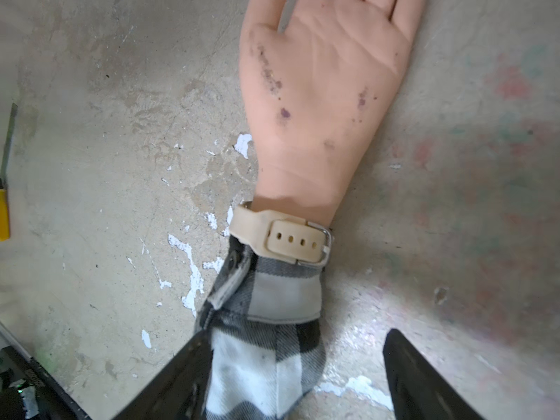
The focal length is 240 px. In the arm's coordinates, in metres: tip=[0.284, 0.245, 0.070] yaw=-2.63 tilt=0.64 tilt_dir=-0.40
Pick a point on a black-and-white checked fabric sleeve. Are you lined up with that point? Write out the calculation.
Black-and-white checked fabric sleeve: pixel (260, 309)
Going straight down, the gripper lands at: (317, 319)
Error right in the picture ≈ -0.021 m
Error up in the picture ≈ 0.007 m
Picture right, in the arm's axes = (cos(yaw), sin(yaw)) = (cos(-2.63), sin(-2.63)) = (-0.872, -0.490)
Picture up, in the arm's axes = (-sin(yaw), cos(yaw)) = (0.490, -0.872)
Move = error right * picture right + error up * picture up = -0.021 * (-0.872, -0.490) + 0.007 * (0.490, -0.872) = (0.022, 0.004) m
Goal = tip + move = (0.284, 0.245) + (0.022, 0.004) = (0.306, 0.249) m
Distance to move = sqrt(0.022^2 + 0.004^2) = 0.022 m
Lined up (within 0.02 m)? 0.022 >= 0.02, so no
